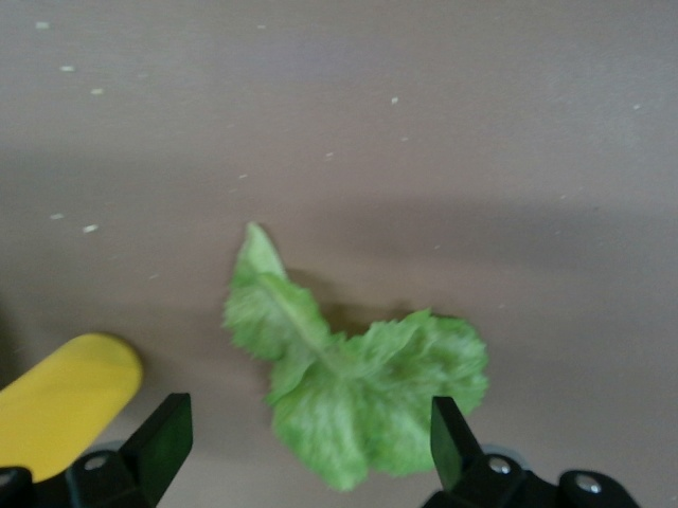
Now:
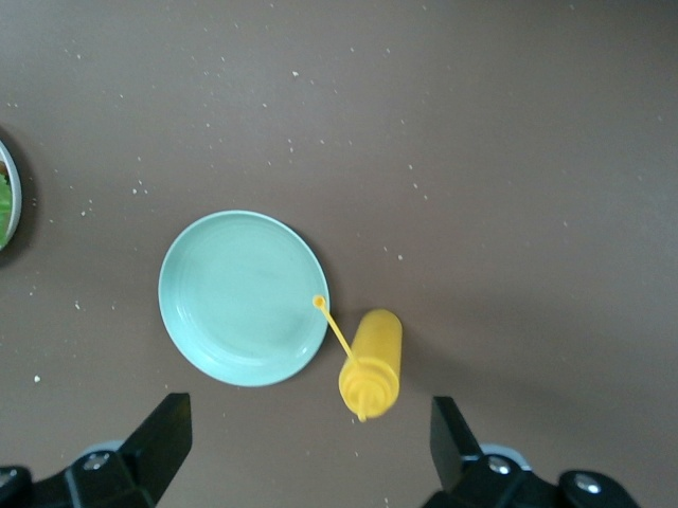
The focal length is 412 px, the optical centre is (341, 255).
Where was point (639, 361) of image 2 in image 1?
[570, 344]
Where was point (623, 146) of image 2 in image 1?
out of view
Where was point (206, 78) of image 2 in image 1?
out of view
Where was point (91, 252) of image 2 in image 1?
out of view
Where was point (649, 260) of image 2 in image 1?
[568, 151]
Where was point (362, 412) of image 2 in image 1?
out of view
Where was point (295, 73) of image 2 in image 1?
out of view
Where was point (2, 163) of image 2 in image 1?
out of view
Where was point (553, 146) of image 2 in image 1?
out of view
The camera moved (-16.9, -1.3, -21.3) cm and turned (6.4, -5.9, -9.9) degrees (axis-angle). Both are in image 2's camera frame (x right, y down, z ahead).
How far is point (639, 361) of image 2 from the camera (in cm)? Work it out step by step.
Same point in image 1: (570, 344)
Lens distortion: small
Corrected for the turn = (570, 344) rotated by (-6.4, 5.9, 9.9) degrees = (614, 448)
Shift in y = 448 - 361 = 87 px
Pixels from centre = 448 - 255 = 193 px
Depth = (focal length × move down - pixels from centre × move ahead) / shift = (412 × (-1.3) - 193 × (-21.3)) / 87 = (-535.6 - (-4110.9)) / 87 = 3575.3 / 87 = 41.1 cm
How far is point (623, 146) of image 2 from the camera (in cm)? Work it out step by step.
Same point in image 1: out of view, so can't triangulate
Estimated depth ≈ 38.9 cm
